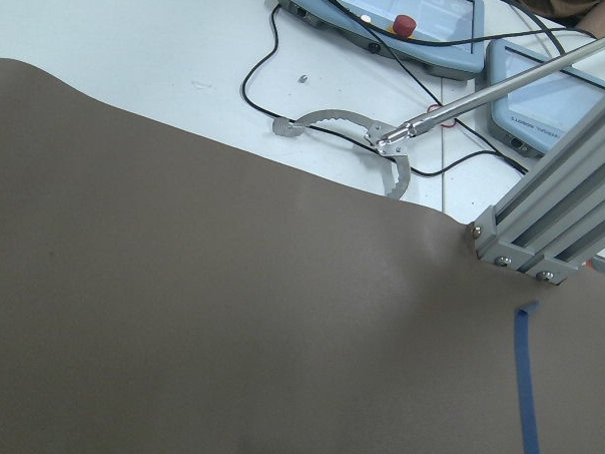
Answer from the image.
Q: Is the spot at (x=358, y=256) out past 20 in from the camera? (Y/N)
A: N
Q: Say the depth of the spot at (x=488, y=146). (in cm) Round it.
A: approximately 59 cm
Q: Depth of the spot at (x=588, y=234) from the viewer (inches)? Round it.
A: approximately 11 in
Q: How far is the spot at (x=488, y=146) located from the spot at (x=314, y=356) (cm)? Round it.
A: approximately 44 cm
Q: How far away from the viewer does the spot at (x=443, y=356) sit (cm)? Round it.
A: approximately 27 cm
